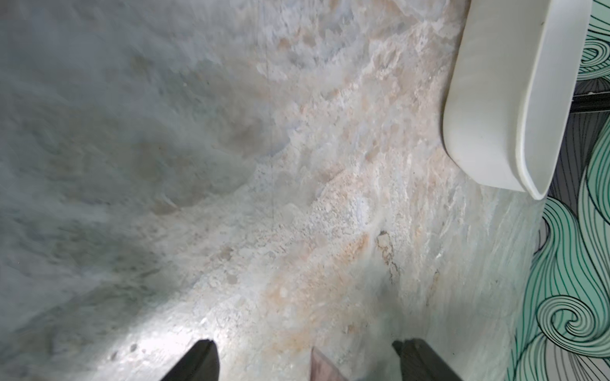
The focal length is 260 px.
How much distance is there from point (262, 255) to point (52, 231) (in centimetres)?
8.2

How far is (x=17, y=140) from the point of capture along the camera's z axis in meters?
0.082

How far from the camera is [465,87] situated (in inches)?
8.81

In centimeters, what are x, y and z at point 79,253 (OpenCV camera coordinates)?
(-8.0, 2.1, 9.2)

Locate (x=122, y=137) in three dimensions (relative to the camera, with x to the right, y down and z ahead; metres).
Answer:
(-0.067, -0.018, 0.097)

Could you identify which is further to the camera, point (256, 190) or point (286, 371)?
point (286, 371)

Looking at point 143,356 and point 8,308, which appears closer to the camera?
point 8,308

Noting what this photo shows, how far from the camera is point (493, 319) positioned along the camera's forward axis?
45.8 centimetres

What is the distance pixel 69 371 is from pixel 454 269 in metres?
0.348

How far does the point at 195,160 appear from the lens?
0.113 m

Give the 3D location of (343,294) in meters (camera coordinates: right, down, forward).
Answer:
(0.028, 0.071, 0.183)

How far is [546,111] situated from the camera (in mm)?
297

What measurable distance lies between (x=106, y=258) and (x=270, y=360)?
0.102 metres

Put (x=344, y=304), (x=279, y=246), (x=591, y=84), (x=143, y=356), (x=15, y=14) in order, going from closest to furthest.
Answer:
(x=15, y=14) < (x=143, y=356) < (x=279, y=246) < (x=344, y=304) < (x=591, y=84)

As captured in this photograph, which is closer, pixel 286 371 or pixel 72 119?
pixel 72 119

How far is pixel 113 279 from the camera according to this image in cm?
9.8

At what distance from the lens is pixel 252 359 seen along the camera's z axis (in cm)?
14.0

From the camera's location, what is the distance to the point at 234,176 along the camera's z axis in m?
0.124

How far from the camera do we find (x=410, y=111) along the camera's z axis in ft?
0.693

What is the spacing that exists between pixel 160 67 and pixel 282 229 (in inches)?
3.45

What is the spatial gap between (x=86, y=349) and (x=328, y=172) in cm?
13.4

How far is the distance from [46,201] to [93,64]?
0.149 feet

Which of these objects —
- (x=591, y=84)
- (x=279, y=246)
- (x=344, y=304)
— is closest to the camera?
(x=279, y=246)
